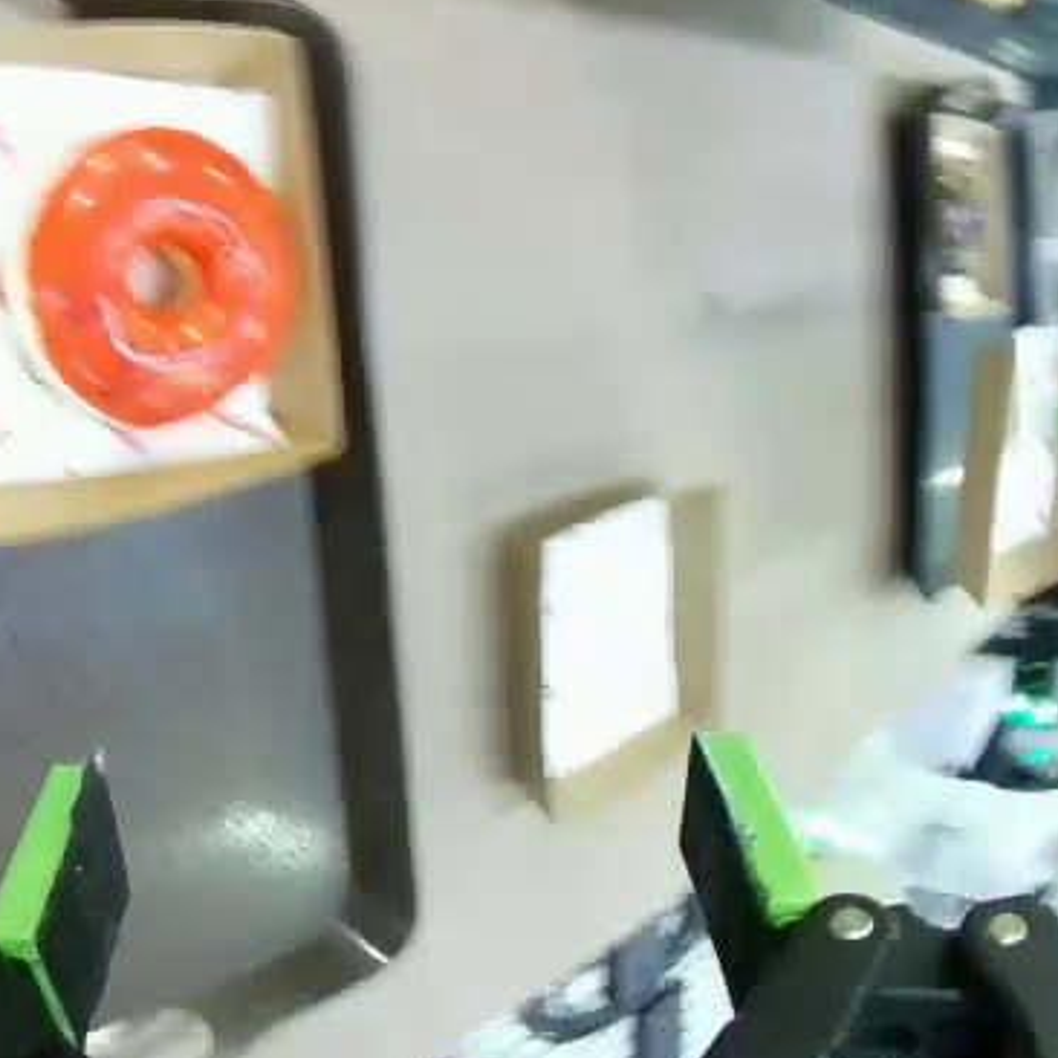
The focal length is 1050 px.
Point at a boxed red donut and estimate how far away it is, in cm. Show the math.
Pixel: (114, 186)
Edge pixels: (95, 24), (145, 513)
Apparent size = √((145 - 95)² + (513 - 24)²) = 492 px
Real size ≈ 15.2 cm
Distance = focal length · real size / apparent size = 1050 · 15.2 / 492 = 32.4 cm
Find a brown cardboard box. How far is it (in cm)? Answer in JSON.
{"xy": [570, 793], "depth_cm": 49.7}
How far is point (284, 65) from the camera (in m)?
0.332
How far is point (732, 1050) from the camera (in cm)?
8.5
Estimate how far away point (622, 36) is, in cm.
48.0
